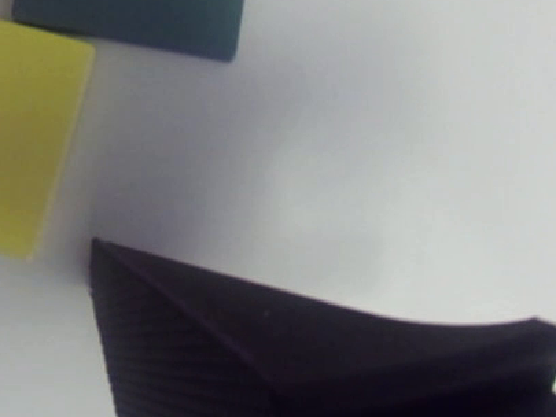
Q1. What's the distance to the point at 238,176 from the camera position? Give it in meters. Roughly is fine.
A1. 0.12 m

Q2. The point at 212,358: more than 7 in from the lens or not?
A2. no

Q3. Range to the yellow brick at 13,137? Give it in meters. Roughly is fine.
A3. 0.10 m

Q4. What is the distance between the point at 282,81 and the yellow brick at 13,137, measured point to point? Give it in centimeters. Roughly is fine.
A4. 5 cm

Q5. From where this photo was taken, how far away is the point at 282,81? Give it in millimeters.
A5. 118 mm

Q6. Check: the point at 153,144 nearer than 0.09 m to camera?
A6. no

